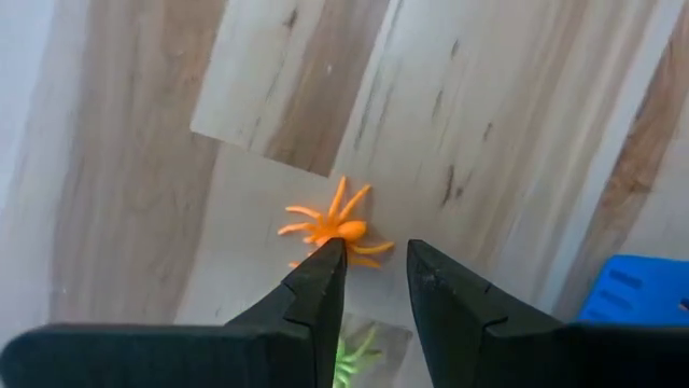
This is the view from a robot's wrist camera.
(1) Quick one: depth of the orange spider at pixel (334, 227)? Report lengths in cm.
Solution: 10.8 cm
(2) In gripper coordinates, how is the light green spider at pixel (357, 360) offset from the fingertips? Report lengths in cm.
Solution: 0.6 cm to the left, 3.6 cm down, 0.6 cm back
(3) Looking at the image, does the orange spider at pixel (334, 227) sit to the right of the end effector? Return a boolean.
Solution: false
